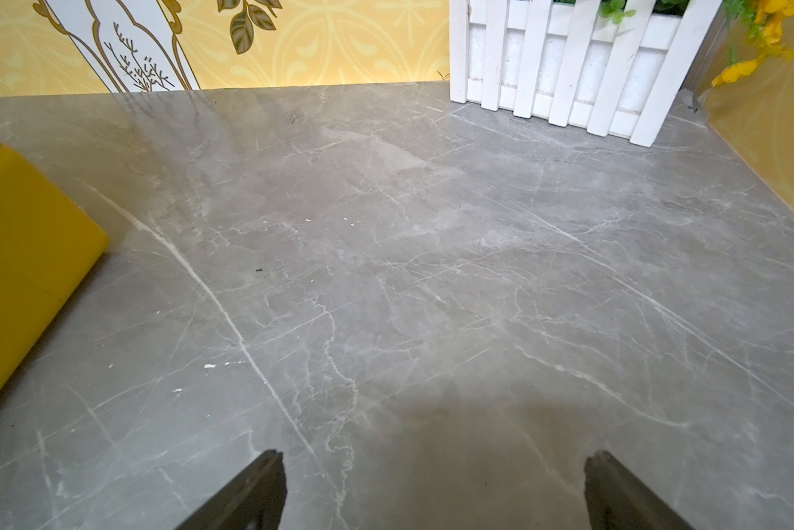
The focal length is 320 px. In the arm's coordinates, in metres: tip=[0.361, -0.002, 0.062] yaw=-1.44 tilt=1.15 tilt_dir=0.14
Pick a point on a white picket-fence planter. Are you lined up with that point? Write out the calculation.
White picket-fence planter: at (569, 74)
Spot straight below the gripper: (432, 498)
Gap right in the image ~ 0.119 m
Gap up in the image ~ 0.284 m
Image right, in the arm's axes = (cos(yaw), sin(yaw)) = (cos(-1.44), sin(-1.44)) = (0.130, -0.991)
Image up, in the arm's axes = (-sin(yaw), cos(yaw)) = (0.991, 0.130)
Move = gap right * image right + gap up * image up = 0.119 * (0.130, -0.991) + 0.284 * (0.991, 0.130) = (0.297, -0.081) m
New position = tip + move = (0.361, -0.002) + (0.297, -0.081) = (0.658, -0.083) m
Length of the move = sqrt(0.297**2 + (-0.081)**2) = 0.308 m
Lined up (within 0.02 m)? 0.308 >= 0.02, so no
